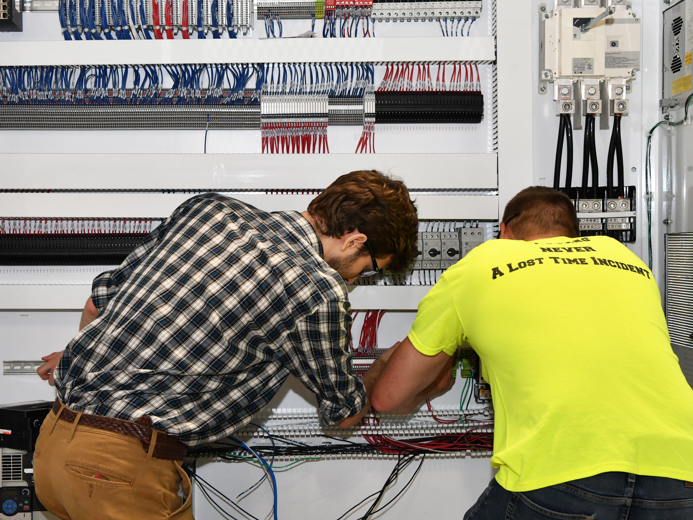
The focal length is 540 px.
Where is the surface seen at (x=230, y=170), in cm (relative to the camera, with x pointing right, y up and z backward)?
(-45, 35, -208)

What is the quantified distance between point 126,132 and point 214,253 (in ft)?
4.00

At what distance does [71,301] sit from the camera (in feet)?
6.92

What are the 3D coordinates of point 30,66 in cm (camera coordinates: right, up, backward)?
(-124, 76, -208)

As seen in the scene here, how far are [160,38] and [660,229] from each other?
2.19m

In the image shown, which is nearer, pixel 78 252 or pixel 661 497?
pixel 661 497

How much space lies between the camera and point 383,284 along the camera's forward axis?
2149mm

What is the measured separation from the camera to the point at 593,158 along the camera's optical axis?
217cm

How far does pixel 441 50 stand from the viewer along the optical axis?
2090 millimetres

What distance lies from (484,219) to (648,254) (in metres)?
0.70

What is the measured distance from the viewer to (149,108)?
2.11 metres

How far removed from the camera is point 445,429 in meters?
2.12

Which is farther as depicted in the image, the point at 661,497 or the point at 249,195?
the point at 249,195

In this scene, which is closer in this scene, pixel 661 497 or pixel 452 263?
pixel 661 497

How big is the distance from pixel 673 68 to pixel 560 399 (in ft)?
5.42

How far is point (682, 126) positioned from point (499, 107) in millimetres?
704

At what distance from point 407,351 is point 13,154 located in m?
1.71

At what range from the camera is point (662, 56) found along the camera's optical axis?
87.1 inches

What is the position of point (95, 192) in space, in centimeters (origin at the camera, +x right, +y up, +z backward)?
(-102, 27, -214)

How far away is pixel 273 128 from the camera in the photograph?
215 cm

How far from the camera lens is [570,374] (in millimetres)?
1166
